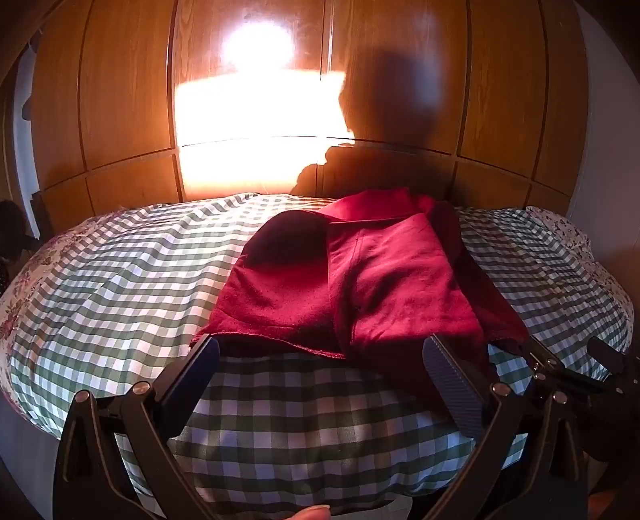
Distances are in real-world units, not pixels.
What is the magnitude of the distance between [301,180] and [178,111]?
38.6 cm

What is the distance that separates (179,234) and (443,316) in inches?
17.00

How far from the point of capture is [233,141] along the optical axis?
542 mm

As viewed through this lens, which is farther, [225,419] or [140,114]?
[140,114]

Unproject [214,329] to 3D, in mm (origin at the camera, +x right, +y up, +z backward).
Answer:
(-105, -68, -222)

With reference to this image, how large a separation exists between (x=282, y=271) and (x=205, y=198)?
45.1 cm

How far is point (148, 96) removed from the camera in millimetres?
417

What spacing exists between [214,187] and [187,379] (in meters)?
0.634

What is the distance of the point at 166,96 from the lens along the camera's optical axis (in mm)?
434

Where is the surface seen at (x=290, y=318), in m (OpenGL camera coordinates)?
(-0.029, -0.057, -0.237)

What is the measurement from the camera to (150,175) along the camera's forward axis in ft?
1.807

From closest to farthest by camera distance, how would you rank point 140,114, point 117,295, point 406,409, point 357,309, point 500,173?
point 406,409 < point 357,309 < point 117,295 < point 140,114 < point 500,173

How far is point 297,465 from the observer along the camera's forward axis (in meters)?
0.138

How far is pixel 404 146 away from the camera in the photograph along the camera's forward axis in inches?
22.68

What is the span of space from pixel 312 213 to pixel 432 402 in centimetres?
29.0

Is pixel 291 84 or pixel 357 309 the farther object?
pixel 291 84

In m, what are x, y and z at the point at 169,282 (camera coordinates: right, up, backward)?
(-0.220, -0.032, -0.312)

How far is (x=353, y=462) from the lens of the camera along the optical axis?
142 millimetres

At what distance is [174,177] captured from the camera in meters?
0.569

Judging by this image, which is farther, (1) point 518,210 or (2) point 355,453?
(1) point 518,210

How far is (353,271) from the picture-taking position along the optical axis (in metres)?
0.259

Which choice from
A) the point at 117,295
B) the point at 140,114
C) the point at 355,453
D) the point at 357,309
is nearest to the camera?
the point at 355,453

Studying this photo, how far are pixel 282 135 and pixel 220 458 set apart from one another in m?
0.619
